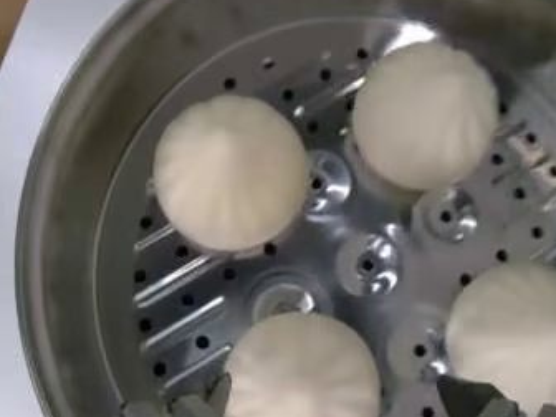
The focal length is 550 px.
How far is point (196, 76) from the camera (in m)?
0.294
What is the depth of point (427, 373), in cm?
28.1
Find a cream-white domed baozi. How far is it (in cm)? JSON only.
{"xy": [229, 156], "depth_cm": 24.5}
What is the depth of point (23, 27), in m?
0.462
